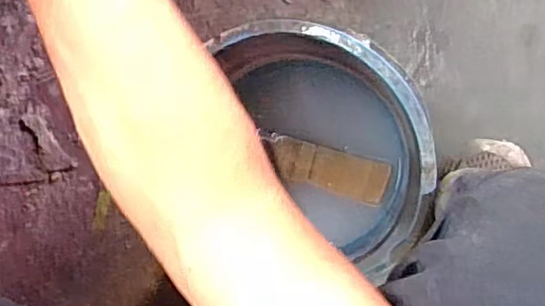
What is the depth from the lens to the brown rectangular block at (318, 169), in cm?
64.7
